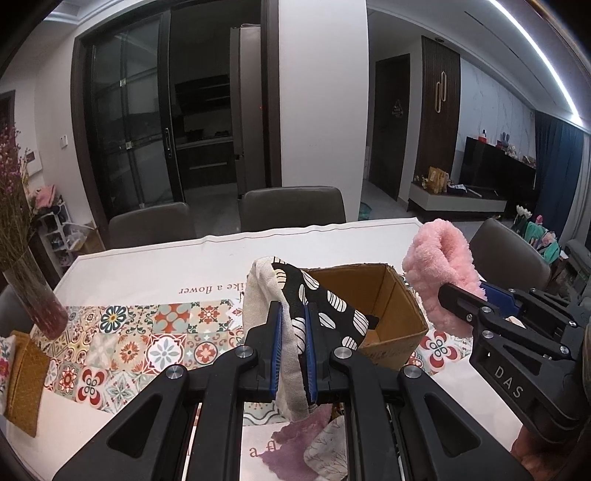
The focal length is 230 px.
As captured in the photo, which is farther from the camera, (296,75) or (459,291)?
(296,75)

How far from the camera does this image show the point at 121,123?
42.99 inches

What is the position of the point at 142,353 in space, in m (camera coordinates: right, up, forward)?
(-0.314, -0.211, 0.363)

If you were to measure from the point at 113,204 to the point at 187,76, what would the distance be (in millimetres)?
2316

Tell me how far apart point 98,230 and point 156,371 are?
1.753 metres

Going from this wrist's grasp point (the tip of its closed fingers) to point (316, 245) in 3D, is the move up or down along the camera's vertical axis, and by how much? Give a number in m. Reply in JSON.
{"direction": "up", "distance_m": 0.053}

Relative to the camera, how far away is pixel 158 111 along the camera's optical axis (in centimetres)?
113.3

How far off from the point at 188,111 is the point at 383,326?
384.6 cm

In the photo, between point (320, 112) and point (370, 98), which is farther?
point (370, 98)

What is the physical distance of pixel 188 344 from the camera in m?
0.399

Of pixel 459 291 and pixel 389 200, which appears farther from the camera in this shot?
pixel 389 200

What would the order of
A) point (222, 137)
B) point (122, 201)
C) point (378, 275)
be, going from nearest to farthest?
1. point (378, 275)
2. point (122, 201)
3. point (222, 137)

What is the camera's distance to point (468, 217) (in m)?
2.433

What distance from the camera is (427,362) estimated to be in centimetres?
34.9

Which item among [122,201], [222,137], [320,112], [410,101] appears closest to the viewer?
[320,112]

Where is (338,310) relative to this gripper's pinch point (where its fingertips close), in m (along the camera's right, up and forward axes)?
(0.029, -0.003, 0.010)

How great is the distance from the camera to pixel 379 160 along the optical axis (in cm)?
323.0

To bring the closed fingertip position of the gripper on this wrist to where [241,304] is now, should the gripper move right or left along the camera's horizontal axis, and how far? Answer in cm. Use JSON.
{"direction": "left", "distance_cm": 11.5}

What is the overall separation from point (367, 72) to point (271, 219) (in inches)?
49.34

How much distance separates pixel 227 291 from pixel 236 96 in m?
1.451

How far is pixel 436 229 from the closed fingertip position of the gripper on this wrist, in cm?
12.3

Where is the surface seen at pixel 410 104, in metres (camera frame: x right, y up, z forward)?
(1.468, 1.839, 2.112)

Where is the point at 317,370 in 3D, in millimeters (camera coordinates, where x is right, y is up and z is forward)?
(8, -40, 69)

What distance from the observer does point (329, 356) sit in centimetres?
7.5

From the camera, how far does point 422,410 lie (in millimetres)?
45

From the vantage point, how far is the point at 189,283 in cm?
54.8
